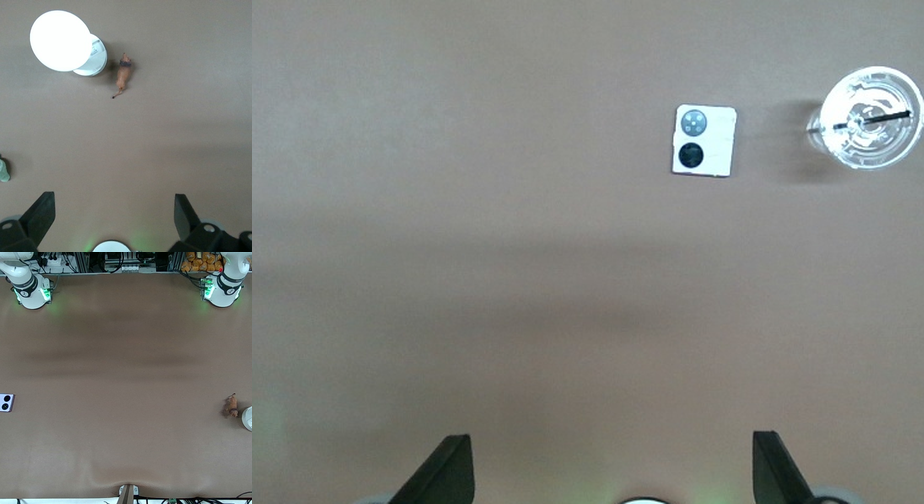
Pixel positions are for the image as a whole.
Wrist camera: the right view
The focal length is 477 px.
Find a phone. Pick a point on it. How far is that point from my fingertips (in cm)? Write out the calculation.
Where the fingertips would meet: at (613, 441), depth ~ 16.4 cm
Phone: at (703, 141), depth ~ 61.3 cm
Ahead = object depth - fingertip depth = 61.3 - 16.4 = 44.9 cm
Right of the fingertips ~ 8.7 cm
Down from the fingertips ~ -22.3 cm
Straight-line distance = sqrt(ahead**2 + right**2 + down**2) = sqrt(44.9**2 + 8.7**2 + (-22.3)**2) = 50.9 cm
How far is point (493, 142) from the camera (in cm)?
64.2
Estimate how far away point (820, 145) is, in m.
0.601
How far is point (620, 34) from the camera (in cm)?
59.7
